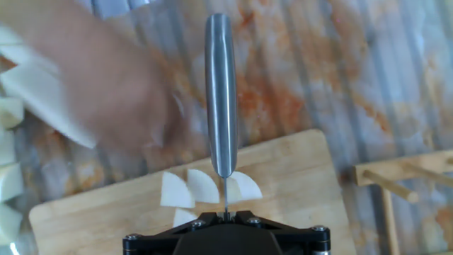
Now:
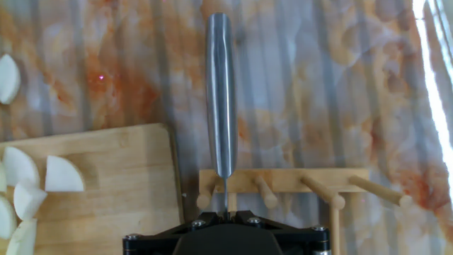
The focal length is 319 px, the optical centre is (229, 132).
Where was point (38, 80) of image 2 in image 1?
[195, 106]
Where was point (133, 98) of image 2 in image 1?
[281, 109]
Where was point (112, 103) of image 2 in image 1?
[263, 117]
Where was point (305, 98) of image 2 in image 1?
[437, 85]
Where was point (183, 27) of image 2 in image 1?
[317, 38]
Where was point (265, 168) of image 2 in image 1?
[412, 154]
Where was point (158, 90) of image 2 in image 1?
[302, 99]
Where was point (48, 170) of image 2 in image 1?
[230, 184]
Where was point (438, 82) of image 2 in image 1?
out of view
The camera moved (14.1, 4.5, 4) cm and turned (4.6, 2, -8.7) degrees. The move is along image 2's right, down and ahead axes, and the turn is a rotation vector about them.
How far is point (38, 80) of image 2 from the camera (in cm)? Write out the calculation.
Same point in image 1: (195, 106)
Lens distortion: small
Corrected for the turn = (195, 106) rotated by (-4.6, -2, 8.7) degrees = (186, 126)
Parallax in x = 186 - 38 = 148 px
Pixels from centre = 186 - 229 = -43 px
Depth = (focal length * move right - pixels from centre * move ahead) / parallax = (319 * 14.1 - (-43) * 4) / 148 = (4497.9 - (-172)) / 148 = 4669.9 / 148 = 31.6 cm
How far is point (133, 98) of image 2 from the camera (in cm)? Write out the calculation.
Same point in image 1: (281, 109)
Lens distortion: small
Corrected for the turn = (281, 109) rotated by (-4.6, -2, 8.7) degrees = (271, 142)
Parallax in x = 271 - 133 = 138 px
Pixels from centre = 271 - 229 = 42 px
Depth = (focal length * move right - pixels from centre * move ahead) / parallax = (319 * 14.1 - 42 * 4) / 138 = (4497.9 - 168) / 138 = 4329.9 / 138 = 31.4 cm
